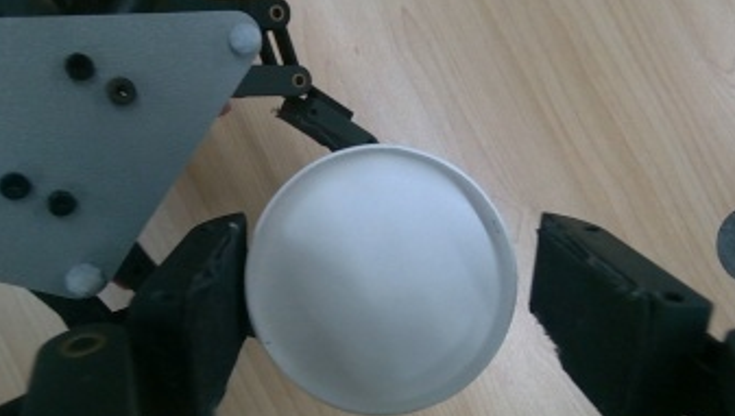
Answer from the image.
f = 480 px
the surface at (153,245) z-depth	27.1 cm.
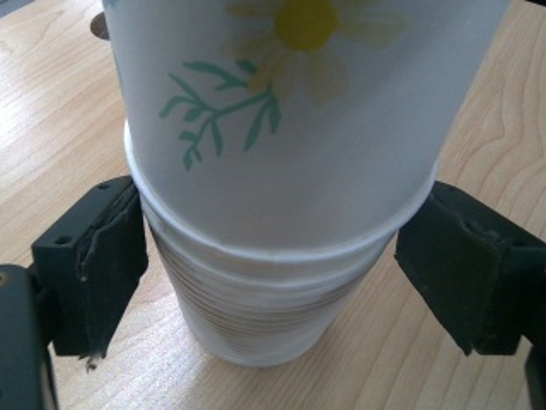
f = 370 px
the surface at (173,301) z-depth	17.4 cm.
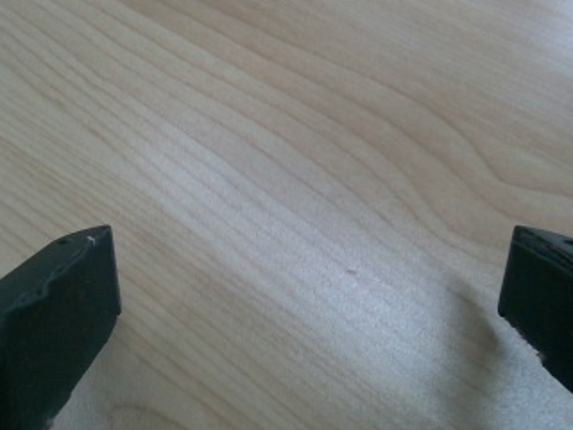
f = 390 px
the surface at (351,369) z-depth	9.9 cm.
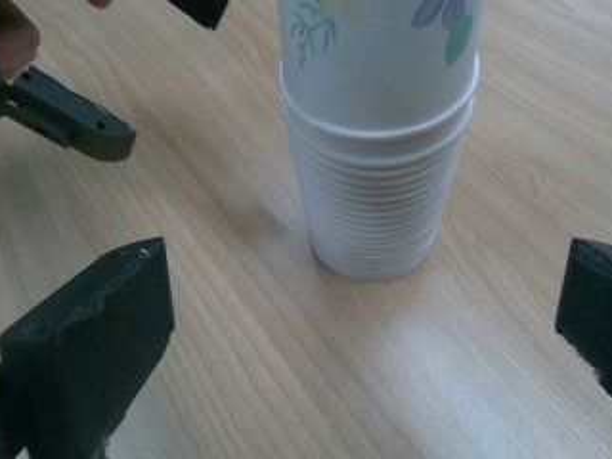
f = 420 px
the surface at (131,435) z-depth	19.7 cm.
